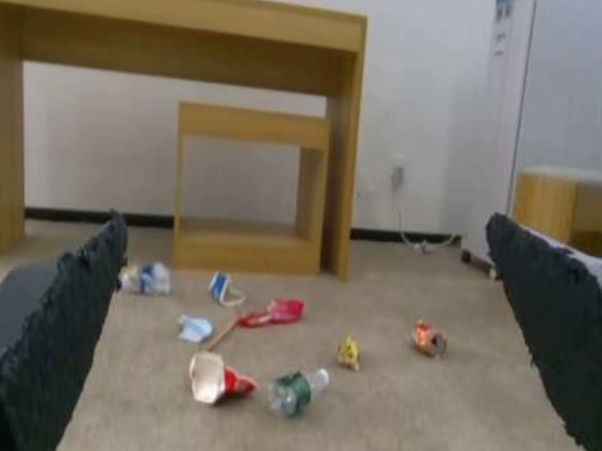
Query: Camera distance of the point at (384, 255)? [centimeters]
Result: ~222.8 centimeters
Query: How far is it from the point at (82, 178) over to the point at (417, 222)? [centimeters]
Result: ~178.2 centimeters
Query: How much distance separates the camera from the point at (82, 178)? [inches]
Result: ~81.6 inches
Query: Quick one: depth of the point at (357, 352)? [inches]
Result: ~46.3 inches
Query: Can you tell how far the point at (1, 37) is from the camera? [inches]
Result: ~59.6 inches
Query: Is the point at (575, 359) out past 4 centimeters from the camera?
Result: yes
